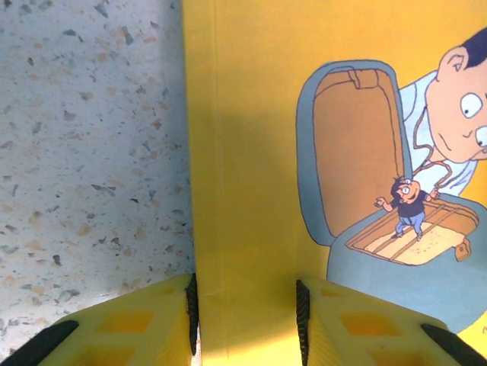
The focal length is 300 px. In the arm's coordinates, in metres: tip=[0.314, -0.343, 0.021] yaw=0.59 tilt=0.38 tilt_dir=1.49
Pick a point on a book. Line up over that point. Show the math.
Book: pixel (252, 114)
Spot straight below the gripper: (247, 291)
Offset right in the picture ~ 0.001 m
Offset up in the picture ~ 0.054 m
Picture right, in the arm's axes = (cos(yaw), sin(yaw)) = (cos(0.59), sin(0.59)) = (0.831, 0.556)
Picture up, in the arm's axes = (-sin(yaw), cos(yaw)) = (-0.556, 0.831)
Move = offset right * picture right + offset up * picture up = 0.001 * (0.831, 0.556) + 0.054 * (-0.556, 0.831) = (-0.029, 0.045) m
Goal = tip + move = (0.314, -0.343) + (-0.029, 0.045) = (0.285, -0.298) m
Length of the move = sqrt((-0.029)**2 + 0.045**2) = 0.054 m
Lined up before moving (within 0.02 m)? 0.054 >= 0.02, so no
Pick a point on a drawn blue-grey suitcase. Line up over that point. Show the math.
Drawn blue-grey suitcase: pixel (366, 229)
Spot straight below the gripper: (247, 291)
Offset right in the picture ~ 0.037 m
Offset up in the picture ~ 0.019 m
Picture right, in the arm's axes = (cos(yaw), sin(yaw)) = (cos(0.59), sin(0.59)) = (0.831, 0.556)
Picture up, in the arm's axes = (-sin(yaw), cos(yaw)) = (-0.556, 0.831)
Move = offset right * picture right + offset up * picture up = 0.037 * (0.831, 0.556) + 0.019 * (-0.556, 0.831) = (0.020, 0.036) m
Goal = tip + move = (0.314, -0.343) + (0.020, 0.036) = (0.334, -0.307) m
Length of the move = sqrt(0.020**2 + 0.036**2) = 0.041 m
Lined up before moving (within 0.02 m)? 0.041 >= 0.02, so no
